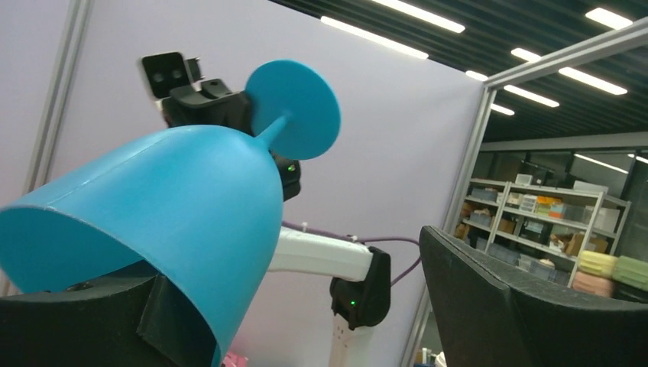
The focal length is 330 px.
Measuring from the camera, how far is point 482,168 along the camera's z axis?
5.250 meters

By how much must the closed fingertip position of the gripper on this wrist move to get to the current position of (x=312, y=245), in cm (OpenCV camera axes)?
(-2.3, 6.1, 30.3)

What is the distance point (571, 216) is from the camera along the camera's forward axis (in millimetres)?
3966

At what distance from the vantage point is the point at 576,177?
4.241 meters

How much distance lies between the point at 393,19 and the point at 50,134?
2.751 metres

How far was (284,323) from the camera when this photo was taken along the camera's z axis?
89.5 centimetres

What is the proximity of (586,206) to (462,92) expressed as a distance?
4027 millimetres

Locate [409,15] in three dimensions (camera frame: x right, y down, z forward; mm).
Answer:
(666, -1422, 2721)

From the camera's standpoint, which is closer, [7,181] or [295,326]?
[7,181]

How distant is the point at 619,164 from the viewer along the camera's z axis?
3.901m

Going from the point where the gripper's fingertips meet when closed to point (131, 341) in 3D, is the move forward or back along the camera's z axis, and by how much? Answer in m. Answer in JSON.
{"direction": "back", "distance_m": 0.079}

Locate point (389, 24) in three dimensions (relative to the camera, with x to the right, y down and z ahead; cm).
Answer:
(53.6, -145.8, 295.2)

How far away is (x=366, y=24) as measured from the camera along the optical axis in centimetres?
306.6

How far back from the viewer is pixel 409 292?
924 mm

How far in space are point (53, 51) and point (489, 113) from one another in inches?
41.71

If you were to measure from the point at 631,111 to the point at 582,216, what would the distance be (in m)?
1.240

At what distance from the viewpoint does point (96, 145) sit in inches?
30.62

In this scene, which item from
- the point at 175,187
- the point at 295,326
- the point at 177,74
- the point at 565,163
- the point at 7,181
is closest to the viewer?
the point at 175,187

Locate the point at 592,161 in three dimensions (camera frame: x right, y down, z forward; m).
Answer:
(3.351, -0.321, 4.154)

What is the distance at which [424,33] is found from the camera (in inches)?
114.47

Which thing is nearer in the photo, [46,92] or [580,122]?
[46,92]

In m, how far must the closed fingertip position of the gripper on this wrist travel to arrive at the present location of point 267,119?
0.117

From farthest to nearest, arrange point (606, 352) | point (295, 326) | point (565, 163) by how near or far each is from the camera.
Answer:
point (565, 163) > point (295, 326) > point (606, 352)

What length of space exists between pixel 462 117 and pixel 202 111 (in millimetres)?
786

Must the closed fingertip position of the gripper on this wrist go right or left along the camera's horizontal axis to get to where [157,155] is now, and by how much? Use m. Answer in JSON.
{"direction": "left", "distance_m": 0.063}

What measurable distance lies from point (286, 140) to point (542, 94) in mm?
4285

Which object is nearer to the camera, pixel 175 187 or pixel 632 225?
pixel 175 187
